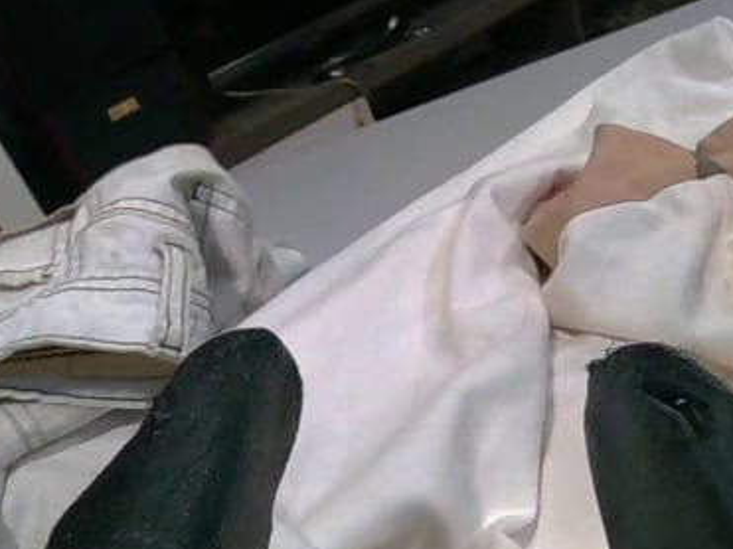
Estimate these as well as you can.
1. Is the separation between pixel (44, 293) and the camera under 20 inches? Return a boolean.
True
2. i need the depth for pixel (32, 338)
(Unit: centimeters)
31.2 centimeters.
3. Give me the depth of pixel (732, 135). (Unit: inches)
13.6 inches.
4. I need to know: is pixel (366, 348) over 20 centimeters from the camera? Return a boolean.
True
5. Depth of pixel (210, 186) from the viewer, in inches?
15.3 inches.
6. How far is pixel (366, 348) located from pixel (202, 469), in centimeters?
20.0 centimeters.
